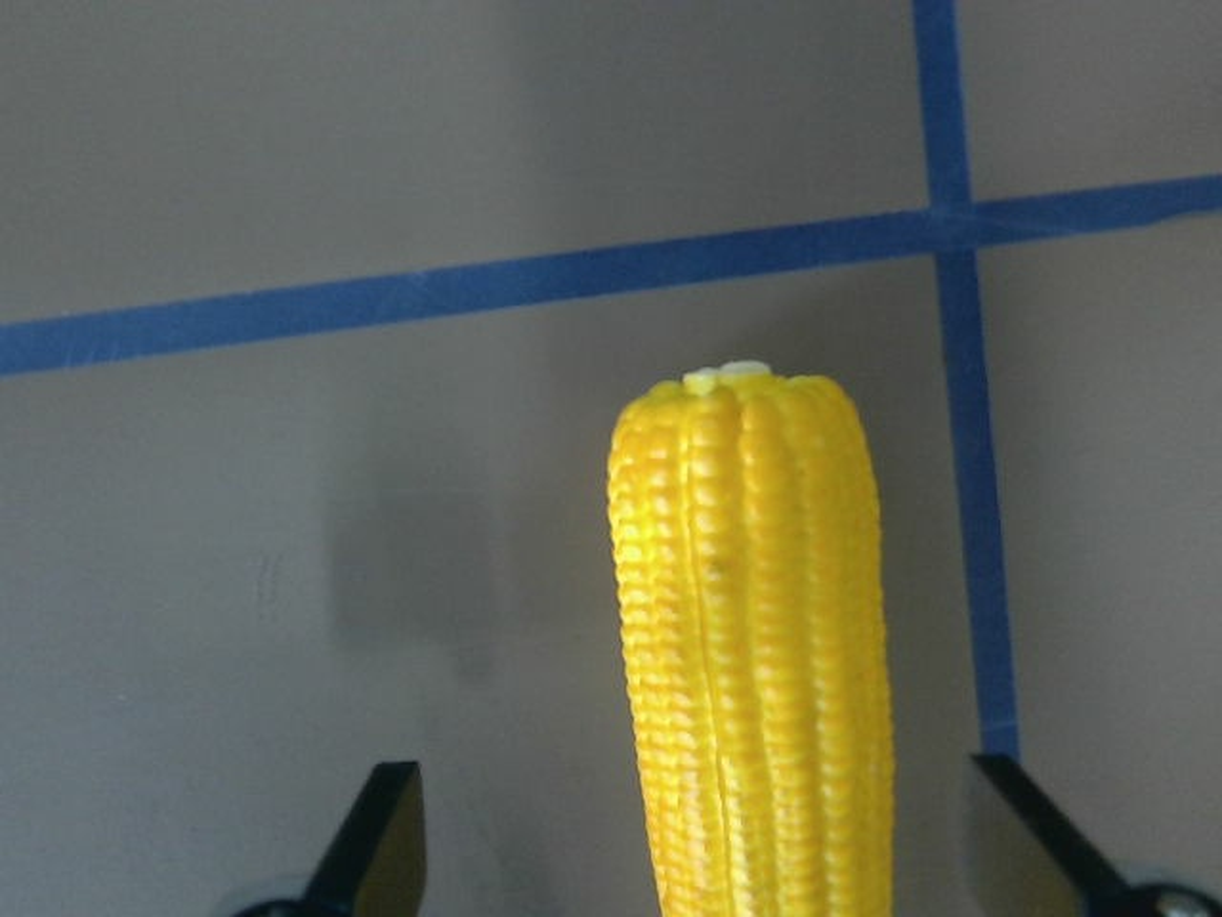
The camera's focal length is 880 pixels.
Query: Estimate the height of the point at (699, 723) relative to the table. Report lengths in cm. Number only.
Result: 3.9
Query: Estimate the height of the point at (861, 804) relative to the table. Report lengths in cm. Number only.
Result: 4.2
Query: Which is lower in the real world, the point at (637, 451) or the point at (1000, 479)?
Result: point at (1000, 479)
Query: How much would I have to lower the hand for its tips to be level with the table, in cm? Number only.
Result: 3.8
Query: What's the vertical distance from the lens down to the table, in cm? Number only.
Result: 18.7
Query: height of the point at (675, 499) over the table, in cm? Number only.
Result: 3.9
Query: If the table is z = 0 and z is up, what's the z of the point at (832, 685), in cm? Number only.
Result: 4.5
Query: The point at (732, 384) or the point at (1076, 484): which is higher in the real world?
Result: point at (732, 384)
